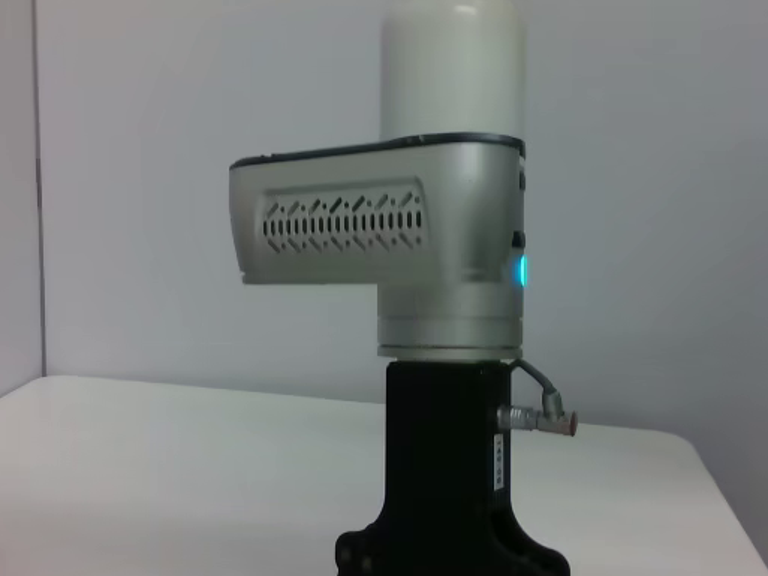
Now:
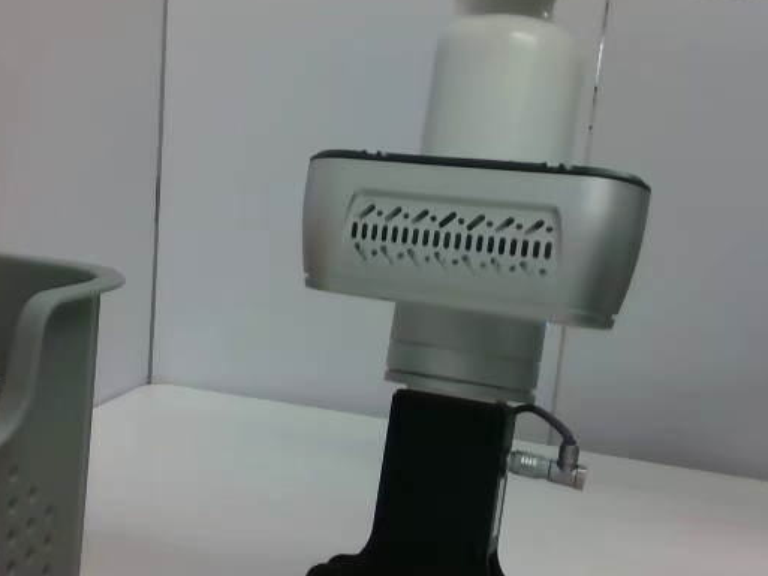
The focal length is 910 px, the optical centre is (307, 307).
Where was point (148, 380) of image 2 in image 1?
[43, 372]
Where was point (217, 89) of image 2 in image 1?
[93, 64]
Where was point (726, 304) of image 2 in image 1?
[612, 259]
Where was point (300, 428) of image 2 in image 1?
[203, 411]
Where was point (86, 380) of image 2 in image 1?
out of view
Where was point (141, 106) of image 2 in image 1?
[12, 86]
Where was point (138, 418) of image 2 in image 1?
[32, 413]
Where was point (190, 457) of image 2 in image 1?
[89, 451]
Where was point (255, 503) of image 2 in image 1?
[157, 495]
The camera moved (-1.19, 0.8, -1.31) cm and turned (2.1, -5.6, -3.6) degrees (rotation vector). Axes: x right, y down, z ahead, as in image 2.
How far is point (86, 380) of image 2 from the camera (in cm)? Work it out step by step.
Match in image 1: out of view, so can't triangulate
Depth: about 30.7 cm
